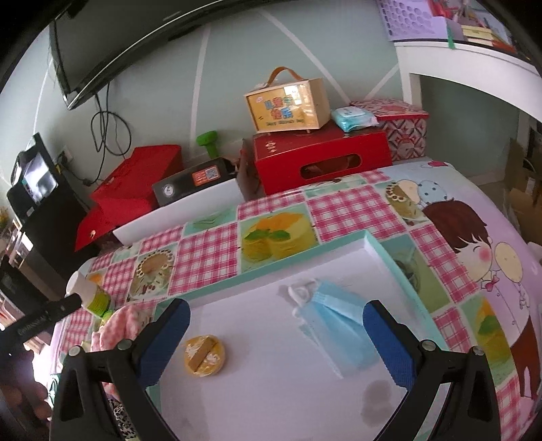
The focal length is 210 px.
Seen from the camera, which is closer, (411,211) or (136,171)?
(411,211)

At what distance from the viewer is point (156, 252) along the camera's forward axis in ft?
1.225

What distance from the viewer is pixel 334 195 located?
0.339 metres

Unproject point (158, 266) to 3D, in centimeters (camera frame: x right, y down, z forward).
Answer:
(-21.8, 5.1, 34.4)

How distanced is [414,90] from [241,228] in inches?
27.10

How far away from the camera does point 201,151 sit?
65.5 cm

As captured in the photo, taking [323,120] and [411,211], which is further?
[323,120]

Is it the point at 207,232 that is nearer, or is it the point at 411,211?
the point at 411,211

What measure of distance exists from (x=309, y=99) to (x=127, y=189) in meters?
0.512

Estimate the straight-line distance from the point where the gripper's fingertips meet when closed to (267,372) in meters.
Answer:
0.108

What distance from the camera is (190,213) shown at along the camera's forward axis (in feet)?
1.480

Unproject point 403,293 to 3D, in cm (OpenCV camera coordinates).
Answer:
(13.2, 5.6, 17.8)

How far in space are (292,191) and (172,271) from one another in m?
0.261

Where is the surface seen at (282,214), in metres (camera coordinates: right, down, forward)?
(0.013, -0.041, 0.342)

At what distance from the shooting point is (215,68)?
465 millimetres

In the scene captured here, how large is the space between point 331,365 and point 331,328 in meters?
0.039

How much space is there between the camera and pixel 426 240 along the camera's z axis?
0.227 m

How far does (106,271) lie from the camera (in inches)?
15.29

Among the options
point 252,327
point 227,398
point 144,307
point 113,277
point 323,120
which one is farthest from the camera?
point 323,120

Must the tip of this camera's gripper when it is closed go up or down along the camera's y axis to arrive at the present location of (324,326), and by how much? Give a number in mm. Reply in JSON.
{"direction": "down", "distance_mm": 43}

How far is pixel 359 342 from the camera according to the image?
0.154 metres

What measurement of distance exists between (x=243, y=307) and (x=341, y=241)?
14.3 cm

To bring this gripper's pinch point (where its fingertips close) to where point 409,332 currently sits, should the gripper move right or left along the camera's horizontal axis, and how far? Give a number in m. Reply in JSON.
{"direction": "right", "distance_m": 0.057}

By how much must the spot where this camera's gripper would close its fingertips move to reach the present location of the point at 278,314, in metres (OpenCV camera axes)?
(0.003, 0.048, 0.093)

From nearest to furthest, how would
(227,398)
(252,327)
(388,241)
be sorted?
(227,398) → (252,327) → (388,241)

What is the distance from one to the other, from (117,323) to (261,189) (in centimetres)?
41.8

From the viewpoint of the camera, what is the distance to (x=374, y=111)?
0.447m
